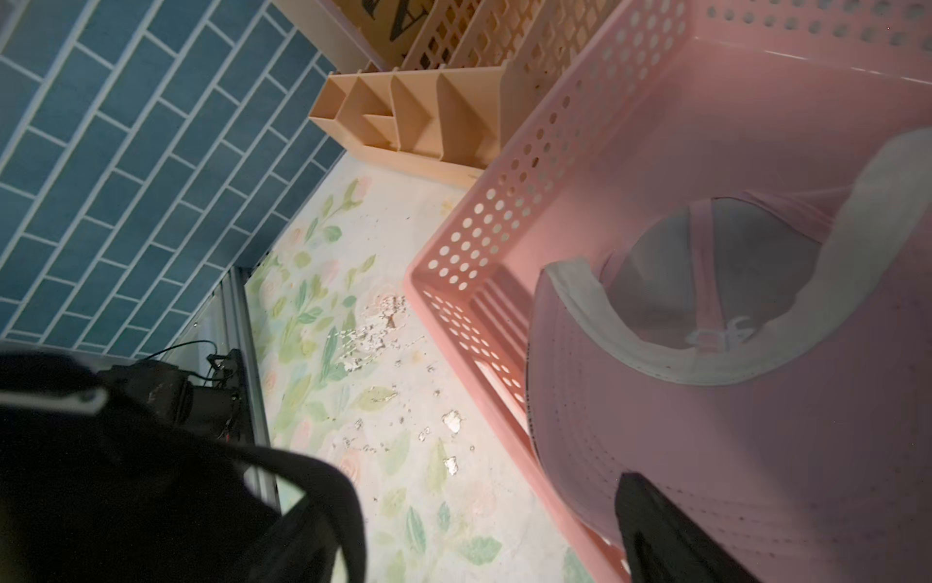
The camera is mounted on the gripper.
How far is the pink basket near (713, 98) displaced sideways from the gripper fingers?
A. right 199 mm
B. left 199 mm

A. right 199 mm

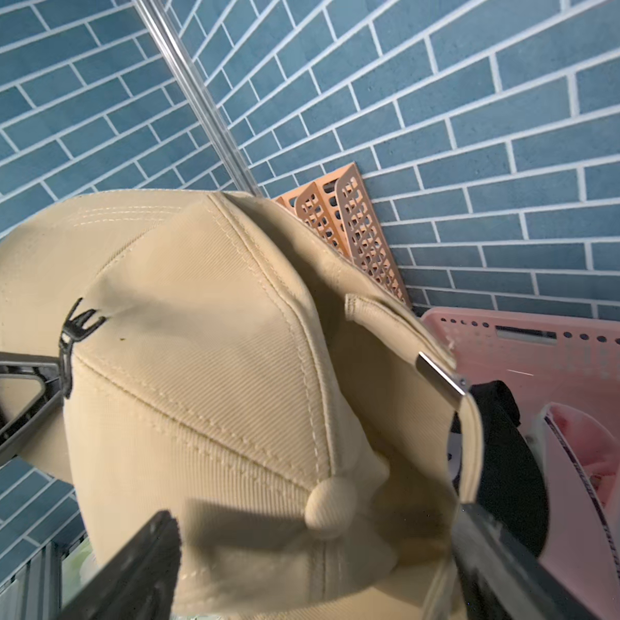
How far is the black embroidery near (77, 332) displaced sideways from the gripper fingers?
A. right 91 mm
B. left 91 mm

B. left 91 mm

